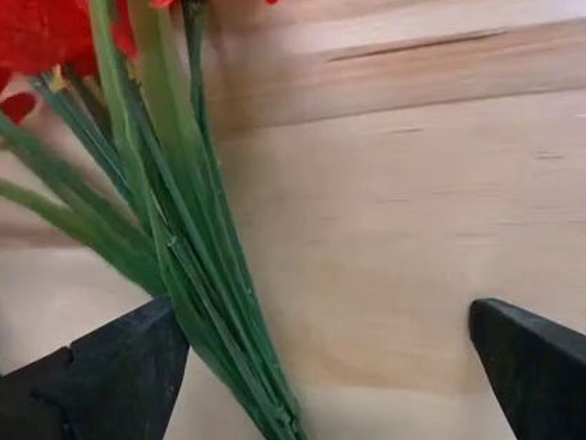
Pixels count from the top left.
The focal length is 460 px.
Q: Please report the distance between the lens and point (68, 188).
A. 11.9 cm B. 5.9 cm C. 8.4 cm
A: A
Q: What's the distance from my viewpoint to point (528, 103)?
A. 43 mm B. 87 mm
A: B
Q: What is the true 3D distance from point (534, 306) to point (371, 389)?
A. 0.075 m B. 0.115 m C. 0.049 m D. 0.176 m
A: C
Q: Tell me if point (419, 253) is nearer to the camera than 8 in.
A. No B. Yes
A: B
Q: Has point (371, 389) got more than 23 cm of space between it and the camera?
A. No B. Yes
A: A
